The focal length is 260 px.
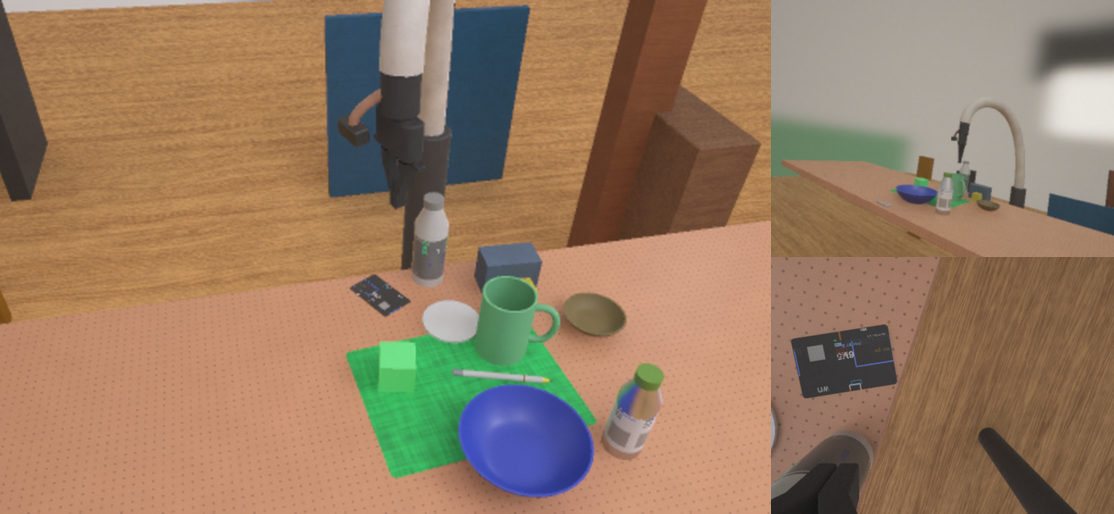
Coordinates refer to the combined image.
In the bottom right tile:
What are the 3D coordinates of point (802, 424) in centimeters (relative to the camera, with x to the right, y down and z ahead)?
(-12.8, 3.6, 23.5)

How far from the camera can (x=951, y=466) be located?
1.20 m

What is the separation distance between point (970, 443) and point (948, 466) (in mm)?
145

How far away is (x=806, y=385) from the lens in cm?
23.0

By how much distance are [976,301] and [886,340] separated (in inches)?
38.20

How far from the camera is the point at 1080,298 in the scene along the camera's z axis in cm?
116.3

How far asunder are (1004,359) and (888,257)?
995mm

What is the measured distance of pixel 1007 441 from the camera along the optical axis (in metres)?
1.21

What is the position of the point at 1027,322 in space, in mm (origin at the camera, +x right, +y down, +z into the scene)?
(367, -273, 1156)

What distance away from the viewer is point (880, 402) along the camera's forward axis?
23.8 centimetres

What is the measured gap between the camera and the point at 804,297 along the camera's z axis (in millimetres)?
223

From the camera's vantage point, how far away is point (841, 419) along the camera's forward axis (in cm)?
23.7

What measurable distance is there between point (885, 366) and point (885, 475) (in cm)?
106.2

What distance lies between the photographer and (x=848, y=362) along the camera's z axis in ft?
0.76
